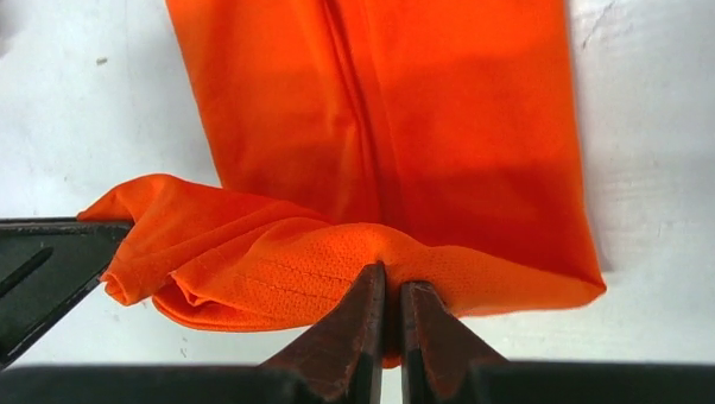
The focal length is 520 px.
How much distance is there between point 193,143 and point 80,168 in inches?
5.10

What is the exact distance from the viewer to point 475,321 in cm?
28.2

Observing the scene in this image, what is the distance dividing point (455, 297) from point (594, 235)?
12.0 centimetres

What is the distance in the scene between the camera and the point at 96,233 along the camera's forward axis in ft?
0.77

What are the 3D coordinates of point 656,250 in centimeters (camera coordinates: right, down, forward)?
(13.5, 2.2, 22.0)

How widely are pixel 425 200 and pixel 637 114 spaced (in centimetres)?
10.5

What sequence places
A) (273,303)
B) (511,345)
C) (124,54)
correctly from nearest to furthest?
(273,303) → (511,345) → (124,54)

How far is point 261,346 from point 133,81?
0.20m

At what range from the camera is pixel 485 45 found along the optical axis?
8.96 inches

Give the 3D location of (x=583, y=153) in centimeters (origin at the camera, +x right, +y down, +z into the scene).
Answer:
(10.2, -2.2, 22.5)

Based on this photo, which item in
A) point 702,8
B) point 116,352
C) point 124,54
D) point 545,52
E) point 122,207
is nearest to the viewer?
point 702,8

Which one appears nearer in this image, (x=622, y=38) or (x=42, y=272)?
(x=622, y=38)

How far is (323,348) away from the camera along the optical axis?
3.34 inches

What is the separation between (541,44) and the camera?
217 millimetres

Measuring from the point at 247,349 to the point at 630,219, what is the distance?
28.0cm

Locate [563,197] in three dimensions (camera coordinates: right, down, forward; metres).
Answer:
(0.094, -0.002, 0.228)

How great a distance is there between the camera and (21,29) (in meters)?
0.40

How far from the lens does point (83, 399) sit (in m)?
0.03

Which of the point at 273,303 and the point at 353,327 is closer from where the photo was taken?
the point at 353,327

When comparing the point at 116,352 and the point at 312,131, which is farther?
the point at 116,352

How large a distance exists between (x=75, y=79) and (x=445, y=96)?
28.6 centimetres

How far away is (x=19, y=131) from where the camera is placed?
0.45 m

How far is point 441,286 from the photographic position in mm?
144
